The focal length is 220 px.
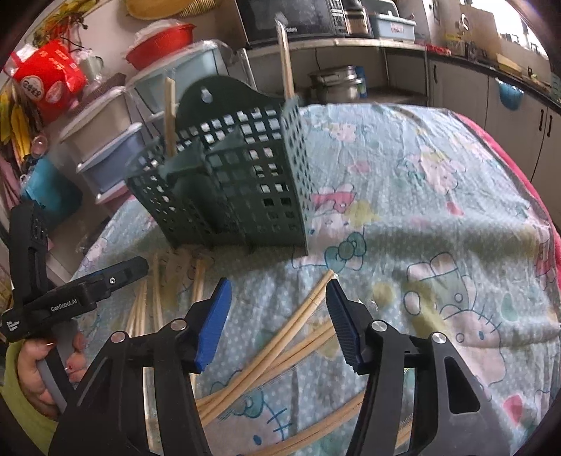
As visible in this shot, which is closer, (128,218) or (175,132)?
(175,132)

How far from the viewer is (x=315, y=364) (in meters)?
0.125

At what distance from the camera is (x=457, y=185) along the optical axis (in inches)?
7.79

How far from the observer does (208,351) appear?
0.236 feet

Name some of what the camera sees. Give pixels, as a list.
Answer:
- microwave [290, 13]

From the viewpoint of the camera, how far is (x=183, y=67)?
0.508m

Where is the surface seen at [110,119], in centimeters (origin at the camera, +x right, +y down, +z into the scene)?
(-59.8, -39.6, 51.0)

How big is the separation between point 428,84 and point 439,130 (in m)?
1.125

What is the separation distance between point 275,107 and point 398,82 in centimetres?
157.9

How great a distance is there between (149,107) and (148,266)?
0.672m

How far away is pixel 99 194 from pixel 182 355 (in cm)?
94.6

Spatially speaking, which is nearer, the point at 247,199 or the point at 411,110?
the point at 247,199

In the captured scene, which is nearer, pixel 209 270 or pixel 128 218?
pixel 209 270

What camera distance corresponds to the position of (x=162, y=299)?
0.193 metres

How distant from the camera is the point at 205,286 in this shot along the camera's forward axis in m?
0.194

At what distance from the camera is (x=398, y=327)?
0.413ft

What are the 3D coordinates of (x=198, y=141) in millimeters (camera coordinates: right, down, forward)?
(-84, -94, 204)

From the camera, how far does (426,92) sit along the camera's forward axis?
3.049ft
